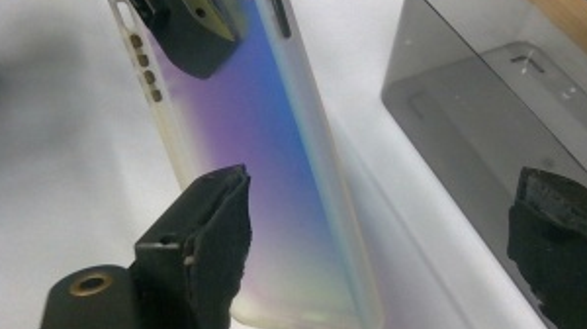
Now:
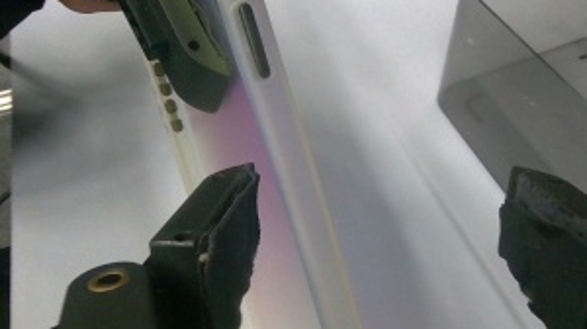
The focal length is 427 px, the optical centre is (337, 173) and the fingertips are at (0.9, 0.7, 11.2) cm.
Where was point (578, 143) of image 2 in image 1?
[513, 141]
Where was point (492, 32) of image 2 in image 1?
[436, 32]
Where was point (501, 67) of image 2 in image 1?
[442, 66]
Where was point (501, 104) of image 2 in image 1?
[443, 102]
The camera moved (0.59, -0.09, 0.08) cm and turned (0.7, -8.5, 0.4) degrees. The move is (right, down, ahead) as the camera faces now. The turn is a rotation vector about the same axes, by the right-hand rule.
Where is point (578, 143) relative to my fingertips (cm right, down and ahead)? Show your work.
In image 1: (513, 141)
Lens distortion: small, but the shift is too small to rely on once the turn is undone
Estimated depth ≈ 19.9 cm
Right of the camera = (x - centre x) * depth / focal length = (578 - 337) * 19.9 / 427 = 11.2 cm
Down from the camera = (y - centre y) * depth / focal length = (143 - 173) * 19.9 / 427 = -1.4 cm
From the fingertips = (right, down, depth) - fingertips = (11.2, -1.4, 19.9) - (0.9, 0.7, 11.2) = (10.3, -2.1, 8.7) cm
Between the fingers? no
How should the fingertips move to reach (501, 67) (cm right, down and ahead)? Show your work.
In image 1: (442, 66)
Lens distortion: small
Without the rotation = (442, 66) rotated by (-0.7, 8.5, -0.4) degrees = (511, 65)
Parallax in x = 511 - 501 = 10 px
Pixels from centre = 511 - 337 = 174 px
Depth = (focal length * move right - pixels from centre * move ahead) / parallax = (427 * 0.59 - 174 * 0.08) / 10 = (251.93 - 13.92) / 10 = 238.01 / 10 = 23.8 cm
Right of the camera = (x - centre x) * depth / focal length = (501 - 337) * 23.8 / 427 = 9.1 cm
Down from the camera = (y - centre y) * depth / focal length = (67 - 173) * 23.8 / 427 = -5.9 cm
From the fingertips = (right, down, depth) - fingertips = (9.1, -5.9, 23.8) - (0.9, 0.7, 11.2) = (8.2, -6.6, 12.6) cm
Between the fingers? no
